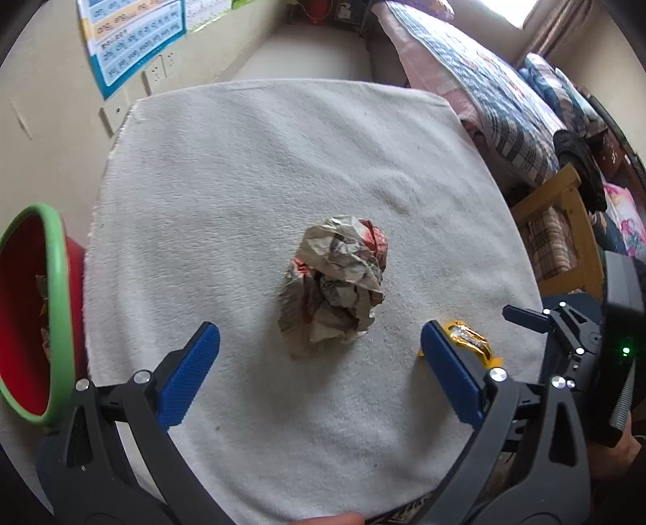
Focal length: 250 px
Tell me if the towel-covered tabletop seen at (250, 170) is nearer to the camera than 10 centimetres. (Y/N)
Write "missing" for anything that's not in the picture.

N

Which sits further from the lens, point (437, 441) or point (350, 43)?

point (350, 43)

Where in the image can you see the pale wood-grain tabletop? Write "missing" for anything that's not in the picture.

missing

